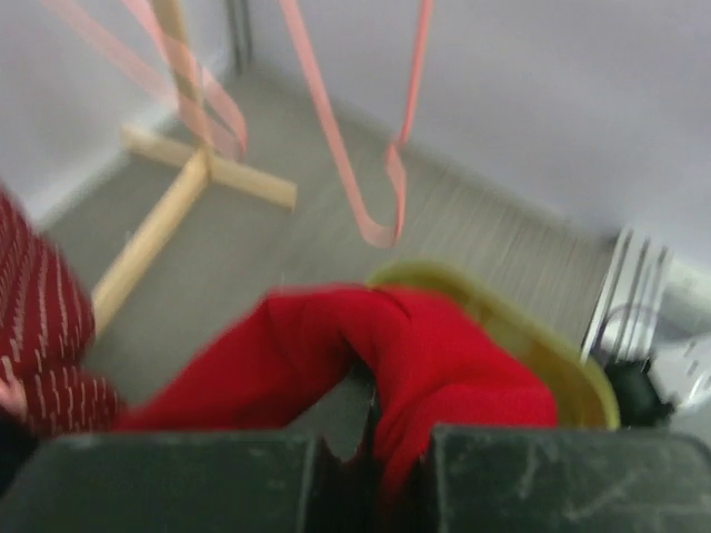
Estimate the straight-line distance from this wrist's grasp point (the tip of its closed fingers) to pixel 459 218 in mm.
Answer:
613

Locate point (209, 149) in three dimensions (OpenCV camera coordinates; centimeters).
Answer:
(-19.8, -16.1, 68.0)

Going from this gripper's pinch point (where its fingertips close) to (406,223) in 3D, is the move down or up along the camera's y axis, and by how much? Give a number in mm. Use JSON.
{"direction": "up", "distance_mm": 83}

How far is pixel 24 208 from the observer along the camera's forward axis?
663mm

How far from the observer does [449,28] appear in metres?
0.653

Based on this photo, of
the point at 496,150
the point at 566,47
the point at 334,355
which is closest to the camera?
the point at 334,355

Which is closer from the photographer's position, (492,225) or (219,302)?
(219,302)

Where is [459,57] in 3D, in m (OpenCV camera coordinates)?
(0.150, -0.300, 0.675)

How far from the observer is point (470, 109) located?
72.8cm

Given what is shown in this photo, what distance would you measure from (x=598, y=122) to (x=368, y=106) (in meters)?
0.374

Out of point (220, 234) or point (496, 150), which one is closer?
point (220, 234)

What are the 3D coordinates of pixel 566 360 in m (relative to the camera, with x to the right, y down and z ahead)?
(0.210, 0.094, 0.459)

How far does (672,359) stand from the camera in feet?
1.476

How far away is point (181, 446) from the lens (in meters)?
0.034

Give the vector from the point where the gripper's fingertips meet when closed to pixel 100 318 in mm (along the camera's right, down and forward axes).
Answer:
(-310, 42, 443)

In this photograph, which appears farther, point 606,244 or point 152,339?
point 606,244

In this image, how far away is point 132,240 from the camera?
0.668m

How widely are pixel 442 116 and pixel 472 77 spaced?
0.090m

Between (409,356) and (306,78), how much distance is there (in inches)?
32.46

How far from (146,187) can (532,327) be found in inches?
22.10

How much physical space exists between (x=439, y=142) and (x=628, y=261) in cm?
36.0

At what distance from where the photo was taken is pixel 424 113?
2.557 feet

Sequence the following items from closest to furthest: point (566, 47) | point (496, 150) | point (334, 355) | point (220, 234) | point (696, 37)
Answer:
point (334, 355) < point (696, 37) < point (566, 47) < point (220, 234) < point (496, 150)

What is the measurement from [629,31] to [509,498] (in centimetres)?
66.3

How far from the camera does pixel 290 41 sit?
0.814 meters

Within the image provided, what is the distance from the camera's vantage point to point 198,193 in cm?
71.2

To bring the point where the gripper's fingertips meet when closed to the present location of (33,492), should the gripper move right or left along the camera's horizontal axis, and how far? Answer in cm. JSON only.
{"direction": "left", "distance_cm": 3.3}
